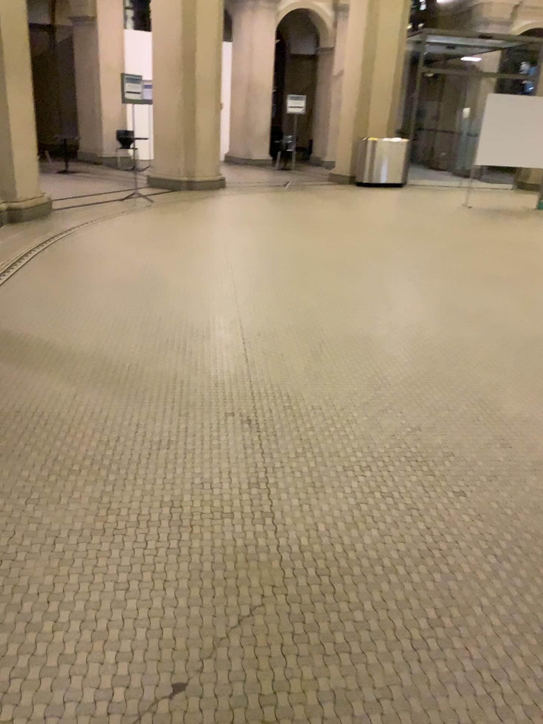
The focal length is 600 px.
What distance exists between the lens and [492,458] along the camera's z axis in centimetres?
279

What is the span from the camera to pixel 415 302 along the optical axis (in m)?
4.99

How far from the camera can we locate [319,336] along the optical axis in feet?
13.7

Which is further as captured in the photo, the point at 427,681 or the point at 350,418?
the point at 350,418

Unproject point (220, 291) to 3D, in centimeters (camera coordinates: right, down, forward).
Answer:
(-41, -52, 496)

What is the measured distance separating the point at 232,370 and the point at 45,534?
1625 millimetres

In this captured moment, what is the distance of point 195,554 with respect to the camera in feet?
6.87

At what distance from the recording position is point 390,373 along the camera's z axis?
3666mm

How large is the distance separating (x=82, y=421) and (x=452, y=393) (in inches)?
80.0

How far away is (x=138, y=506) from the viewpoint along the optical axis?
2314 millimetres

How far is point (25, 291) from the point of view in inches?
185

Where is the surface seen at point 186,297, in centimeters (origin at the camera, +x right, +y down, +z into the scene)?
(-67, -45, 478)

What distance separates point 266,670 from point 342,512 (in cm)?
79

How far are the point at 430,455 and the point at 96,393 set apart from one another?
173 cm

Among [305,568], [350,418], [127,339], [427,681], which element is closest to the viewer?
[427,681]

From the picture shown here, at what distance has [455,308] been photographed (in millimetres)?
4914

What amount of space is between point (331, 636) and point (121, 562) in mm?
734

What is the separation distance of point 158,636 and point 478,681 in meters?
0.92

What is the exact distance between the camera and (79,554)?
2.05 meters

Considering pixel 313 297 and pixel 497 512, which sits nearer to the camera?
pixel 497 512

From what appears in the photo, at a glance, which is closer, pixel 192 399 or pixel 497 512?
pixel 497 512

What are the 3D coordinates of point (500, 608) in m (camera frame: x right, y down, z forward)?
(0.74, 0.82, 1.94)

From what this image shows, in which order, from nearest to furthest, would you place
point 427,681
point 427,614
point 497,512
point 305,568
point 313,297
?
point 427,681, point 427,614, point 305,568, point 497,512, point 313,297
